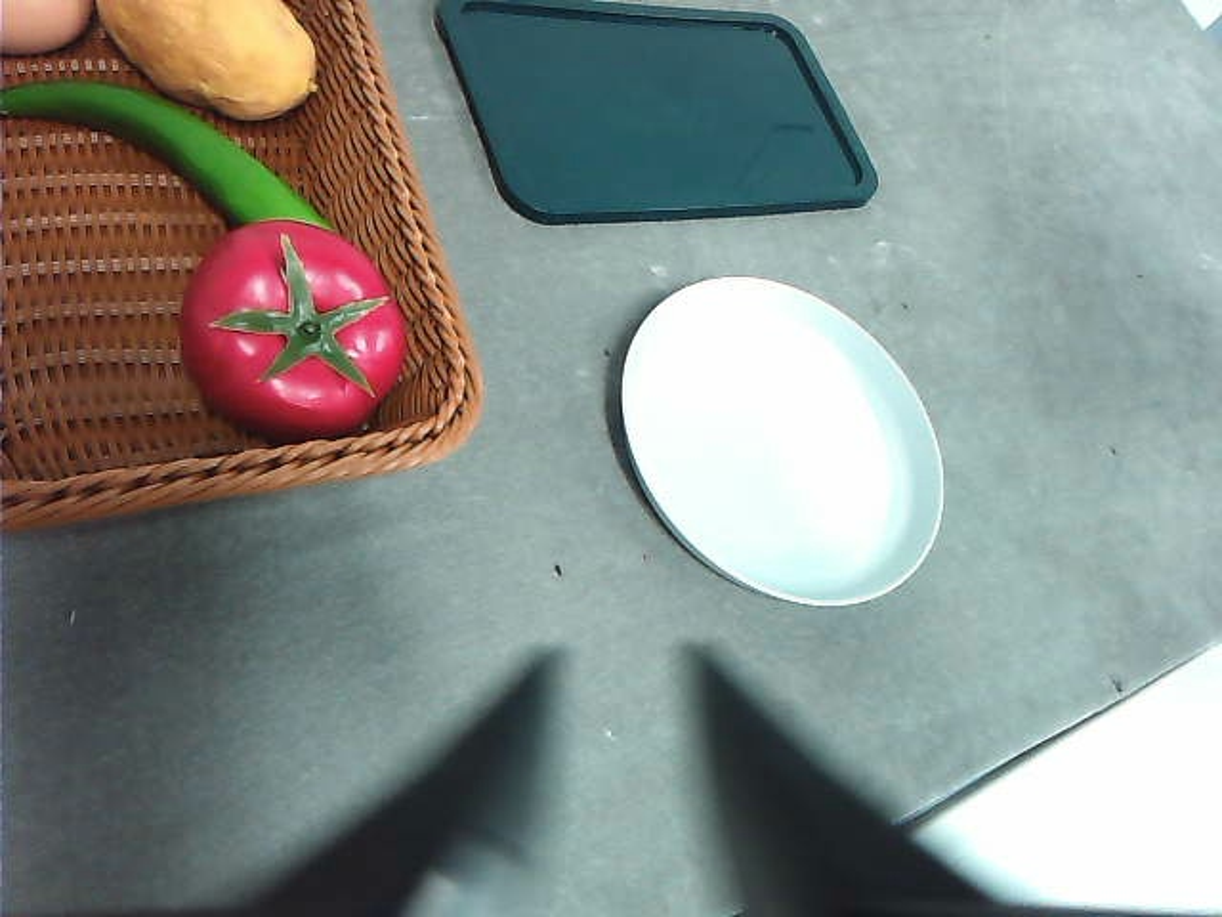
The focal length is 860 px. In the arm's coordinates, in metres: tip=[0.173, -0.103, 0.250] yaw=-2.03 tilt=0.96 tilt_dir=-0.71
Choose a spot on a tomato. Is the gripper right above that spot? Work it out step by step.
Tomato: at (293, 331)
Going straight down, the gripper lands at: (411, 870)
Gap right in the picture ≈ -0.071 m
Gap up in the picture ≈ 0.157 m
Picture right, in the arm's axes = (cos(yaw), sin(yaw)) = (cos(-2.03), sin(-2.03)) = (-0.443, -0.896)
Picture up, in the arm's axes = (-sin(yaw), cos(yaw)) = (0.896, -0.443)
Move = gap right × picture right + gap up × picture up = -0.071 × (-0.443, -0.896) + 0.157 × (0.896, -0.443) = (0.172, -0.006) m
Goal = tip + move = (0.173, -0.103) + (0.172, -0.006) = (0.345, -0.109) m
Length of the move = √(0.172² + (-0.006)²) = 0.172 m
Lined up (within 0.02 m)? 0.172 ≥ 0.02, so no
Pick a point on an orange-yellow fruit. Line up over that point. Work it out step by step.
Orange-yellow fruit: at (207, 46)
Going straight down, the gripper lands at: (411, 870)
Gap right in the picture ≈ -0.131 m
Gap up in the picture ≈ 0.297 m
Picture right, in the arm's axes = (cos(yaw), sin(yaw)) = (cos(-2.03), sin(-2.03)) = (-0.443, -0.896)
Picture up, in the arm's axes = (-sin(yaw), cos(yaw)) = (0.896, -0.443)
Move = gap right × picture right + gap up × picture up = -0.131 × (-0.443, -0.896) + 0.297 × (0.896, -0.443) = (0.324, -0.014) m
Goal = tip + move = (0.173, -0.103) + (0.324, -0.014) = (0.497, -0.117) m
Length of the move = √(0.324² + (-0.014)²) = 0.324 m
Lined up to begin with (within 0.02 m)? 0.324 ≥ 0.02, so no
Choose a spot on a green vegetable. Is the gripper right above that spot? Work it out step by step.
Green vegetable: at (182, 144)
Going straight down, the gripper lands at: (411, 870)
Gap right in the picture ≈ -0.133 m
Gap up in the picture ≈ 0.261 m
Picture right, in the arm's axes = (cos(yaw), sin(yaw)) = (cos(-2.03), sin(-2.03)) = (-0.443, -0.896)
Picture up, in the arm's axes = (-sin(yaw), cos(yaw)) = (0.896, -0.443)
Move = gap right × picture right + gap up × picture up = -0.133 × (-0.443, -0.896) + 0.261 × (0.896, -0.443) = (0.293, 0.004) m
Goal = tip + move = (0.173, -0.103) + (0.293, 0.004) = (0.466, -0.099) m
Length of the move = √(0.293² + 0.004²) = 0.293 m
Lined up (within 0.02 m)? 0.293 ≥ 0.02, so no
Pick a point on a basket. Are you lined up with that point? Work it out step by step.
Basket: at (411, 230)
Going straight down, the gripper lands at: (411, 870)
Gap right in the picture ≈ -0.038 m
Gap up in the picture ≈ 0.226 m
Picture right, in the arm's axes = (cos(yaw), sin(yaw)) = (cos(-2.03), sin(-2.03)) = (-0.443, -0.896)
Picture up, in the arm's axes = (-sin(yaw), cos(yaw)) = (0.896, -0.443)
Move = gap right × picture right + gap up × picture up = -0.038 × (-0.443, -0.896) + 0.226 × (0.896, -0.443) = (0.219, -0.066) m
Goal = tip + move = (0.173, -0.103) + (0.219, -0.066) = (0.392, -0.169) m
Length of the move = √(0.219² + (-0.066)²) = 0.229 m
Lined up (within 0.02 m)? 0.229 ≥ 0.02, so no
